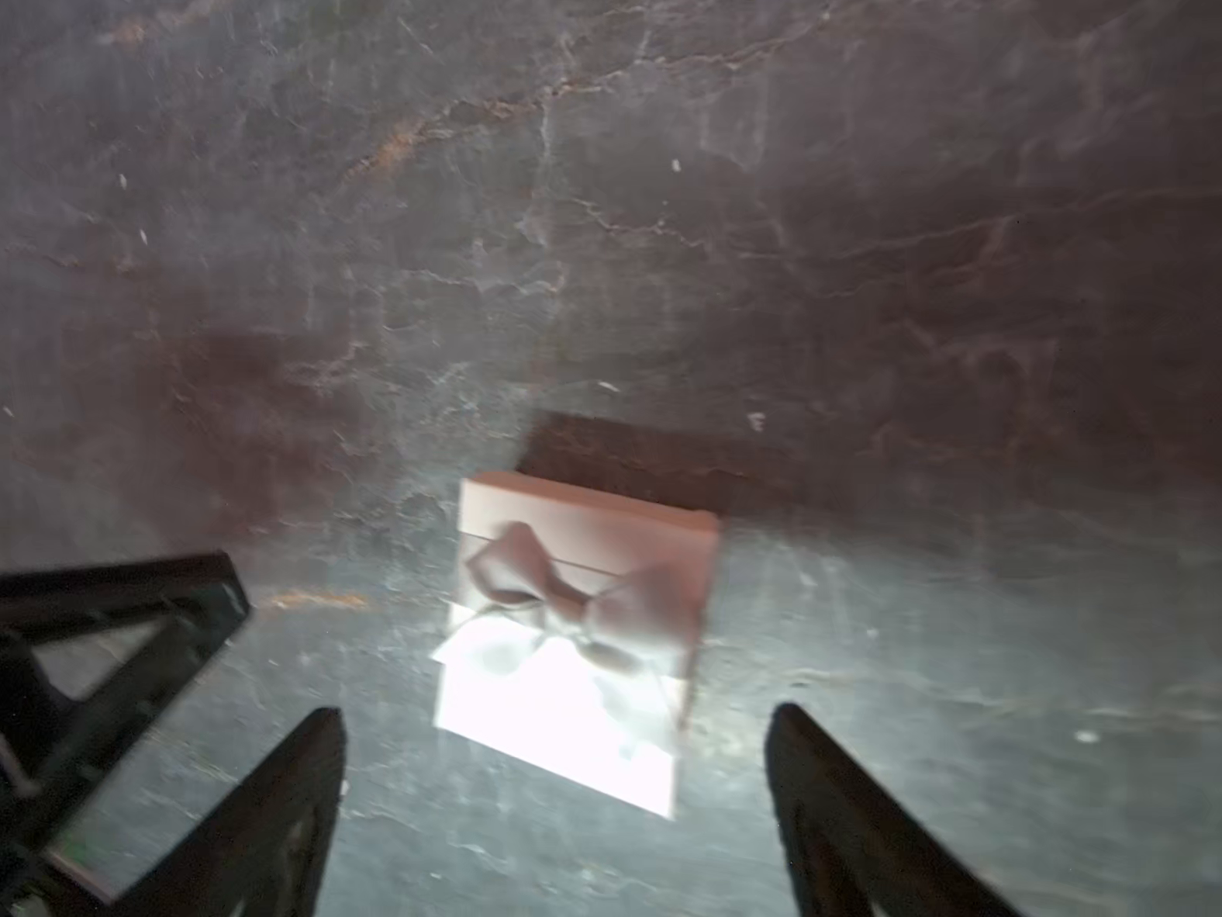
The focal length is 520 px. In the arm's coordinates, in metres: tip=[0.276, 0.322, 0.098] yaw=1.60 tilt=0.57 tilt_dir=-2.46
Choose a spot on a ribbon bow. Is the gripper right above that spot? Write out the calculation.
Ribbon bow: at (631, 625)
Spot straight below the gripper: (614, 644)
Error right in the image ≈ 0.004 m
Error up in the image ≈ 0.005 m
Image right, in the arm's axes = (cos(yaw), sin(yaw)) = (cos(1.60), sin(1.60)) = (-0.029, 1.000)
Image up, in the arm's axes = (-sin(yaw), cos(yaw)) = (-1.000, -0.029)
Move = error right × image right + error up × image up = 0.004 × (-0.029, 1.000) + 0.005 × (-1.000, -0.029) = (-0.005, 0.004) m
Target = tip + move = (0.276, 0.322) + (-0.005, 0.004) = (0.271, 0.326) m
Distance to move = √((-0.005)² + 0.004²) = 0.006 m
Lined up (within 0.02 m)? 0.006 < 0.02, so yes
